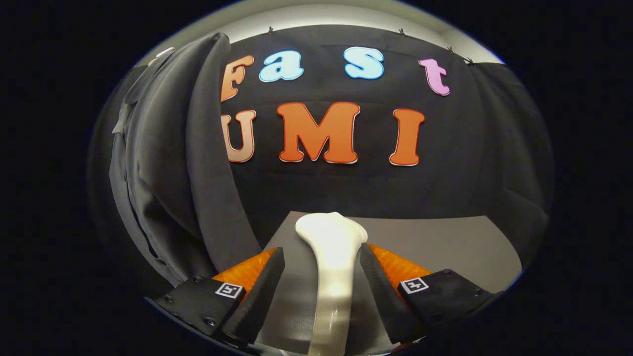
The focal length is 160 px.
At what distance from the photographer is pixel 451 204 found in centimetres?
74.6

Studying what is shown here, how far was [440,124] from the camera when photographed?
611 millimetres

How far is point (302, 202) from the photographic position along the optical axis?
855 mm

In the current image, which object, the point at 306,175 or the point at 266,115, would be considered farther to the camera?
the point at 306,175

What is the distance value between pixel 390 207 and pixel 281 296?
31.79 inches

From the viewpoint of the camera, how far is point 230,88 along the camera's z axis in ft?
1.954

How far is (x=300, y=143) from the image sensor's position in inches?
28.61

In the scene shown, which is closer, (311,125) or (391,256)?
(391,256)

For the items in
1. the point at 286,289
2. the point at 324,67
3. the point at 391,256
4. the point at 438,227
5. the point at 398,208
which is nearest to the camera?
the point at 391,256

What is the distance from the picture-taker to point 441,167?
693mm

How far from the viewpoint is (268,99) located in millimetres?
629

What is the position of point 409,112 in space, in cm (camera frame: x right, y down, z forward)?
(42.3, -39.4, 62.3)

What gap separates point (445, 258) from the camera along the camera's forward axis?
0.643 feet

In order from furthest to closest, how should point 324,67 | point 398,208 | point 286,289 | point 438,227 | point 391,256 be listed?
point 398,208 > point 324,67 > point 438,227 > point 286,289 > point 391,256

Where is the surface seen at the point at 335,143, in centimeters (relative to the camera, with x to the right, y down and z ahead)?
(6.4, -21.8, 72.8)

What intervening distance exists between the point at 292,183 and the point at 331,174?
0.198m

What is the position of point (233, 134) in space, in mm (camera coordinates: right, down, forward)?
(-442, -289, 692)

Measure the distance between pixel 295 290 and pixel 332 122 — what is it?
0.717 meters

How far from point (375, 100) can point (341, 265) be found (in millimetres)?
756

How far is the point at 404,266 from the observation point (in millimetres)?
94

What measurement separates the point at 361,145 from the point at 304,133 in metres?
0.271

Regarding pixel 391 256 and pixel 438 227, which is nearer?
pixel 391 256

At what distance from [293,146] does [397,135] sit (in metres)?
0.495
